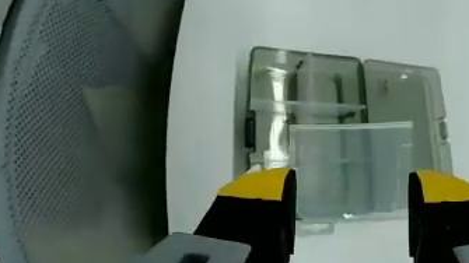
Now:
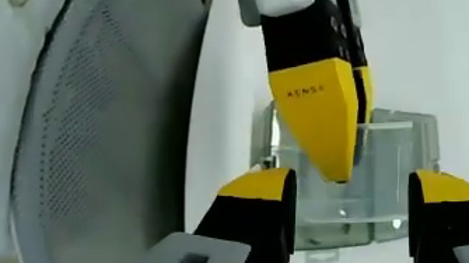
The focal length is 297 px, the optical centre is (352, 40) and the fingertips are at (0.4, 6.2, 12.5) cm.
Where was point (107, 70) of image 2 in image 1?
[81, 29]
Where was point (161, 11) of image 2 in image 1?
out of view
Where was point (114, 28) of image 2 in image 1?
out of view
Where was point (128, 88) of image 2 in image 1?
[104, 50]
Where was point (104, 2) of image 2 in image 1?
out of view
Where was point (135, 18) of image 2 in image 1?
out of view
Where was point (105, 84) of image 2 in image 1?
[80, 43]
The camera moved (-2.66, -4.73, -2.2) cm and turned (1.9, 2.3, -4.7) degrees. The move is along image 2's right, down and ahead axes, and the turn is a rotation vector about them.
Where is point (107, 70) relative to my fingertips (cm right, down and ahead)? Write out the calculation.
Same point in image 1: (81, 29)
Lens distortion: too large to triangulate
Depth by eye: about 18.2 cm
Right of the camera: about -20.2 cm
Down from the camera: about 2.5 cm
From the fingertips = (right, down, depth) - fingertips = (-20.2, 2.5, 18.2) - (0.4, 6.2, 12.5) = (-20.6, -3.7, 5.7) cm
Between the fingers? no
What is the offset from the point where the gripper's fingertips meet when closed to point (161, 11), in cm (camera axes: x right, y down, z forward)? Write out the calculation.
Same point in image 1: out of view, so can't triangulate
Depth by eye: about 24.5 cm
Right of the camera: about -18.5 cm
Down from the camera: about -2.8 cm
From the fingertips = (right, down, depth) - fingertips = (-18.5, -2.8, 24.5) - (0.4, 6.2, 12.5) = (-18.9, -9.0, 12.0) cm
Between the fingers? no
